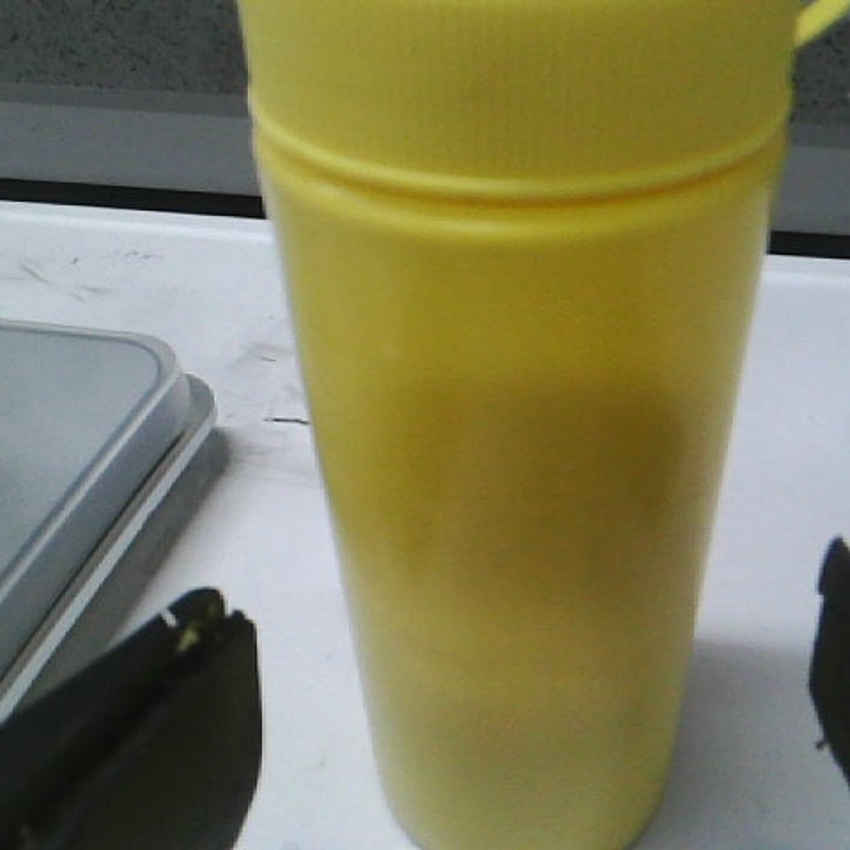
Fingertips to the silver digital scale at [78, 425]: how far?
15.9 cm

